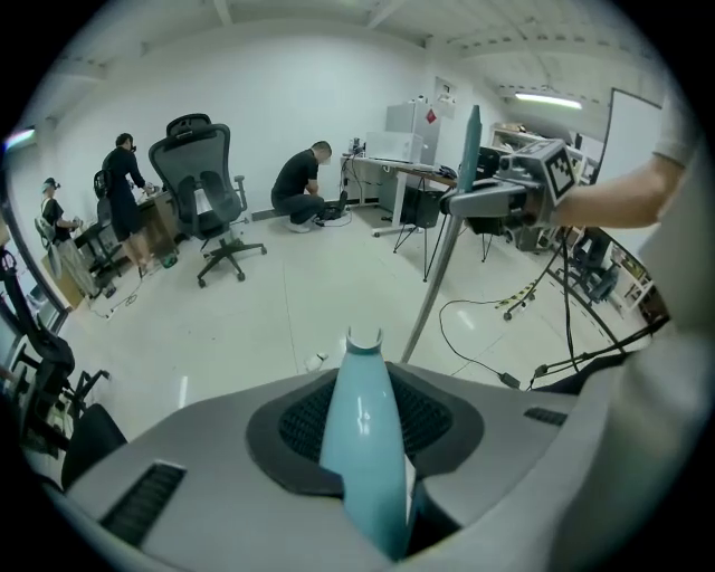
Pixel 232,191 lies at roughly 93.5 centimetres from the camera.
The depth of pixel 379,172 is 225.9 centimetres.
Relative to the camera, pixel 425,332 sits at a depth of 93.0 centimetres.
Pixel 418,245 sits 170.8 centimetres from the camera.
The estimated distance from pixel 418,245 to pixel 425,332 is 106.6 centimetres.
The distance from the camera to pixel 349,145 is 190.4 centimetres.
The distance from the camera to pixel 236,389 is 61.6 centimetres.
